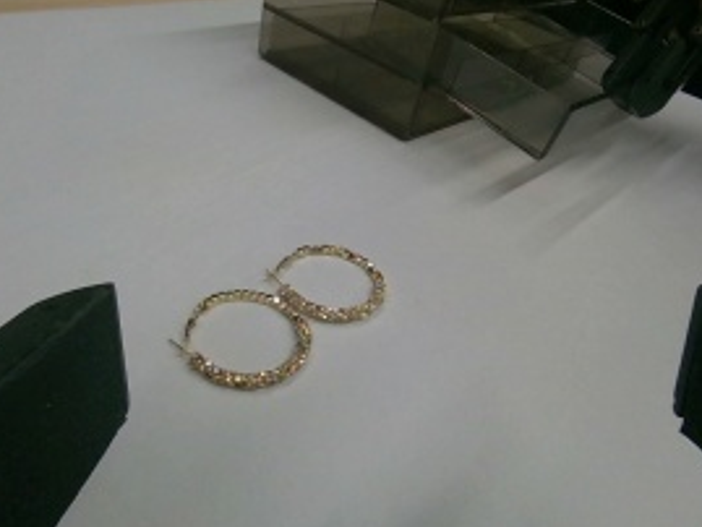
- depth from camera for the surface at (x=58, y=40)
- 34.4 centimeters
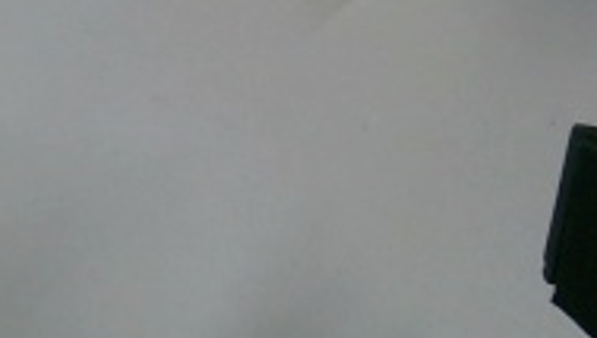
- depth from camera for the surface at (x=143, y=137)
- 20.2 centimeters
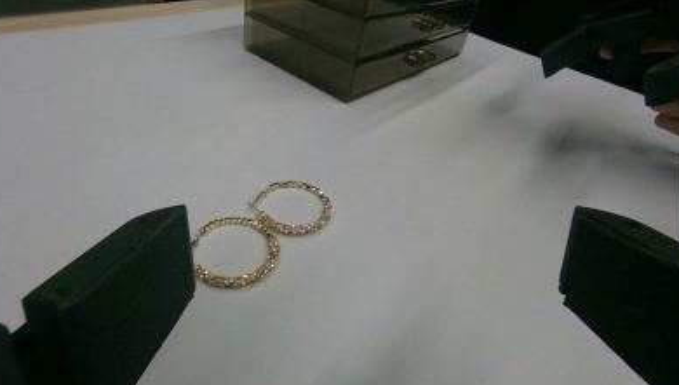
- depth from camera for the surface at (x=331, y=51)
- 30.9 centimeters
